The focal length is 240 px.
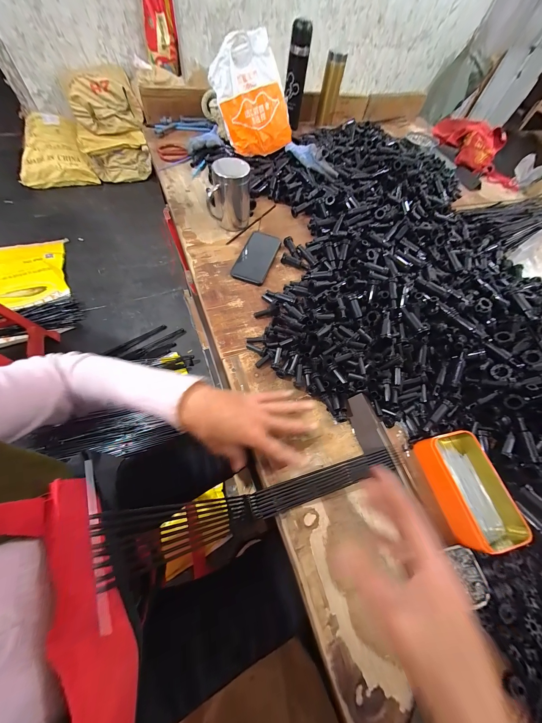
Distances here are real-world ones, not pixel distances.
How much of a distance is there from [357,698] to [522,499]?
13.24 inches

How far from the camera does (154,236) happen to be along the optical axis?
4.659ft

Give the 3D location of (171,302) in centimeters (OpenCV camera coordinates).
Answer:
(-54.8, -32.6, 132.5)

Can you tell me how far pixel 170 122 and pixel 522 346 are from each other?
1.119 metres

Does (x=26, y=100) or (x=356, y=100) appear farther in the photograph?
(x=26, y=100)

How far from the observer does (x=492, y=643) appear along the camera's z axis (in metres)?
0.288

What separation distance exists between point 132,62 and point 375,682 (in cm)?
288.2

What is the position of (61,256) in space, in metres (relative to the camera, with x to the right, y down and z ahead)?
(-1.196, -0.602, 1.372)

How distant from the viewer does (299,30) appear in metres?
0.673

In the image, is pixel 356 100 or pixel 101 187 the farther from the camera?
pixel 101 187

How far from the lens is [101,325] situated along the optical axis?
1236 mm

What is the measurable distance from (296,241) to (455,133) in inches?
32.24

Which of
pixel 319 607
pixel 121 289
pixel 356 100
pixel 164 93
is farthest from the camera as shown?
pixel 121 289

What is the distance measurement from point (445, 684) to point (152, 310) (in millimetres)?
1450

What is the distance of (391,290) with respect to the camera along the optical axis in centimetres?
45.9

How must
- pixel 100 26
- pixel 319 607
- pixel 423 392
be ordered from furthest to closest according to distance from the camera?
pixel 100 26 → pixel 423 392 → pixel 319 607

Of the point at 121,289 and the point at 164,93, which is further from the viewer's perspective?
the point at 121,289

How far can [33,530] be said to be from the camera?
0.193 m

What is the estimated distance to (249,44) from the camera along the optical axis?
59.7 centimetres

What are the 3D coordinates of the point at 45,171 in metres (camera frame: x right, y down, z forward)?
(-1.452, -1.225, 1.544)

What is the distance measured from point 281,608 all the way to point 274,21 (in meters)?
3.123

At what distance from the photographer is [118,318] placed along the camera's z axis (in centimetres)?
126.8

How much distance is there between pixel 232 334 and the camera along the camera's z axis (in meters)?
0.456
